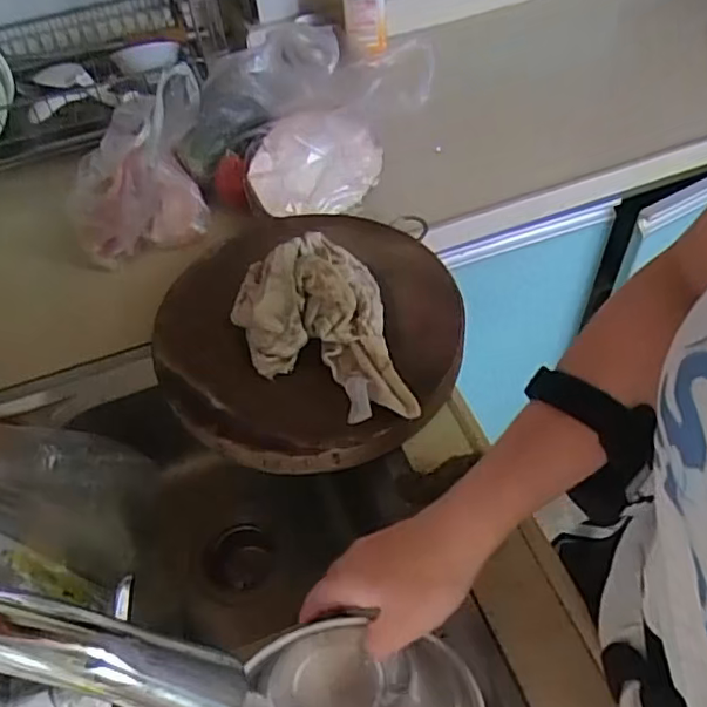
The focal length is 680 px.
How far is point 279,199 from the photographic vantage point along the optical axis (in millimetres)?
784

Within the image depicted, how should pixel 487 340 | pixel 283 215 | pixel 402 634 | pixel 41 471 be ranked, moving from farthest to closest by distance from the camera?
pixel 487 340
pixel 283 215
pixel 41 471
pixel 402 634

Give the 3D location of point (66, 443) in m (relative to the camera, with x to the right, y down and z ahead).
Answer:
(-0.222, 0.070, 0.523)

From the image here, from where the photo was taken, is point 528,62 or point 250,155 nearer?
point 250,155

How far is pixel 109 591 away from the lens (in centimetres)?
54.9

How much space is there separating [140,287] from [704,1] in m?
1.165

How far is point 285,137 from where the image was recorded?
2.556 feet

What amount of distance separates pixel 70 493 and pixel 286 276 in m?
0.261

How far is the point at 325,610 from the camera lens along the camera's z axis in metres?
0.425

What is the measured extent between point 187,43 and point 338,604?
32.45 inches

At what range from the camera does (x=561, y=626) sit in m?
0.525

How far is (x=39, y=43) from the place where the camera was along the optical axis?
1017 millimetres

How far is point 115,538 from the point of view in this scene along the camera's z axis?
58.3 cm

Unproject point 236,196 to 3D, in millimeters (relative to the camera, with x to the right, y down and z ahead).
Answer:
(-140, -187, 808)

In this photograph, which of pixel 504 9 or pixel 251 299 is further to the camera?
pixel 504 9

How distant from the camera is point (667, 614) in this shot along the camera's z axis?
34.0 centimetres

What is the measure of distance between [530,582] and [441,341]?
226 mm

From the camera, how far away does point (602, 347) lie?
1.330 ft

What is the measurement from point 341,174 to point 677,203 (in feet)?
1.460

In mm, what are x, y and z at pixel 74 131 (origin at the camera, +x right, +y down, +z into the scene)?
(-376, -299, 914)

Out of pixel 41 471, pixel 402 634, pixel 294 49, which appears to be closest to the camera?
pixel 402 634

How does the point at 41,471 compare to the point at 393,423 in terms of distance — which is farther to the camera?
the point at 393,423

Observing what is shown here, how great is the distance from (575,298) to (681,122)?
461 millimetres
